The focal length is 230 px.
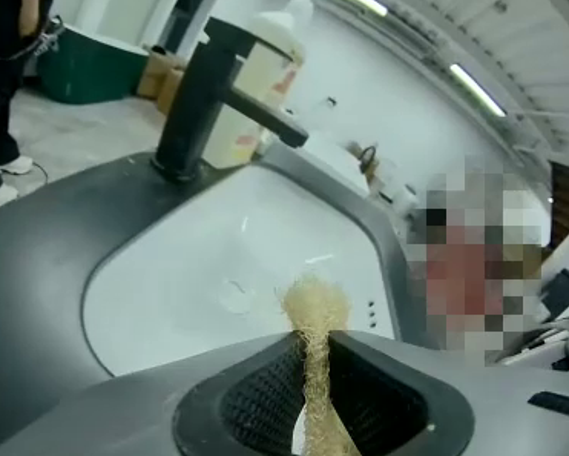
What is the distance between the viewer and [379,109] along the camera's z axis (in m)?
4.09

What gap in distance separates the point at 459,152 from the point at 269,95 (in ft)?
17.54

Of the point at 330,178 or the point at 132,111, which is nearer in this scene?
the point at 330,178

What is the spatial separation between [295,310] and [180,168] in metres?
0.24

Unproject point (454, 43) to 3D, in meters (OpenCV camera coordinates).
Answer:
(2.361, -2.663, 2.243)

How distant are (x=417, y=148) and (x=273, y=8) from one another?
424.1 cm

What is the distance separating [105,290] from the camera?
0.14 m

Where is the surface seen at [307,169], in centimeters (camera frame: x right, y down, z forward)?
(5.8, -15.0, 58.3)

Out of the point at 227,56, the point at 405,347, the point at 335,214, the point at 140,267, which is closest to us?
the point at 405,347

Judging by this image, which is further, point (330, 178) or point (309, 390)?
point (330, 178)

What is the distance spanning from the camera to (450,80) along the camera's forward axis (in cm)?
325.1

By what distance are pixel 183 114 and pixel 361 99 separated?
4.86m

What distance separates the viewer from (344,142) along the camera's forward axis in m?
4.59

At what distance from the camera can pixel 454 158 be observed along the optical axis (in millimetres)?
4021

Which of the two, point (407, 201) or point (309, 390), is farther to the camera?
point (407, 201)

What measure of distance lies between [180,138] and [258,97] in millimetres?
116

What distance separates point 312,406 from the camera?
9.5cm

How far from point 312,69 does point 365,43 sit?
3.886 feet

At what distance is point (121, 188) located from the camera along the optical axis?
214 mm

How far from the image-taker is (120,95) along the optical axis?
1999mm

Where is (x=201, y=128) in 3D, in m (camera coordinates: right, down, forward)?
(-0.096, -0.112, 0.248)

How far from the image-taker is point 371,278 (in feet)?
1.22

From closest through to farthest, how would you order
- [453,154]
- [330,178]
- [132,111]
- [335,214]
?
[335,214] < [330,178] < [132,111] < [453,154]
